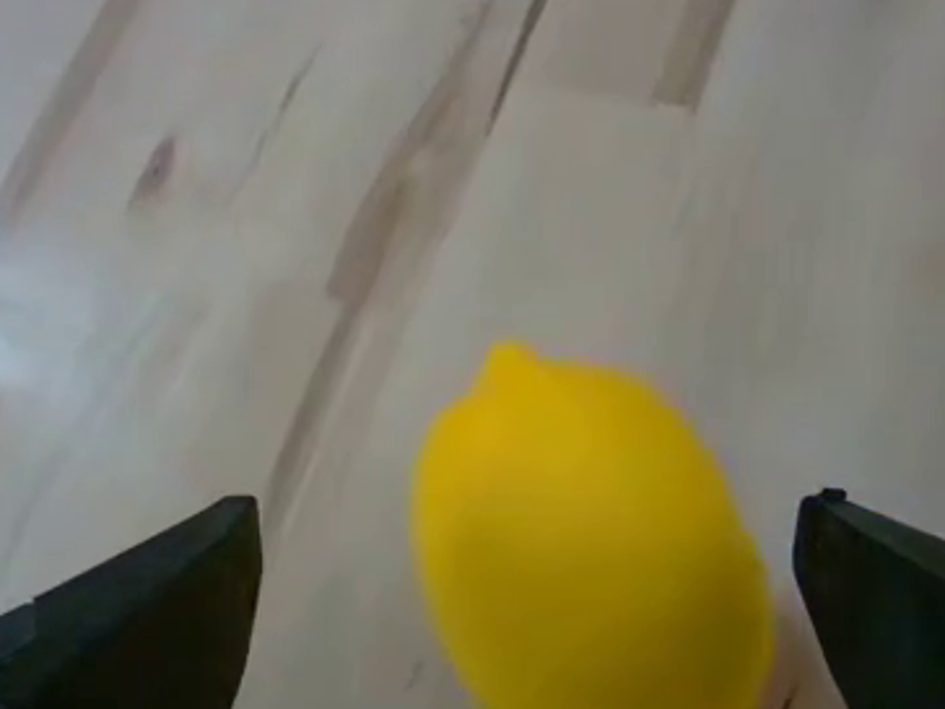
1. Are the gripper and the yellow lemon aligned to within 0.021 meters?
Yes
